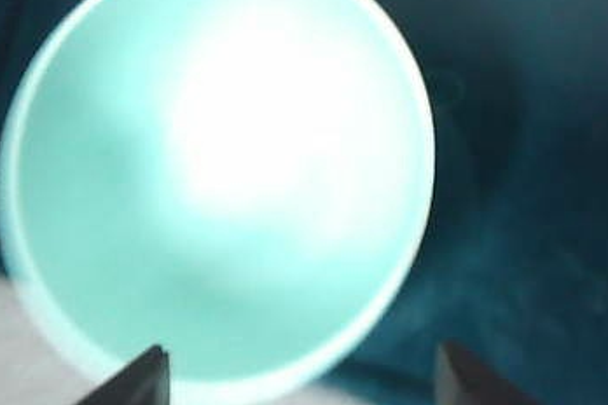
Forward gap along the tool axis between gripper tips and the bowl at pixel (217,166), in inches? 5.7
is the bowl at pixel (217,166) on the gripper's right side No
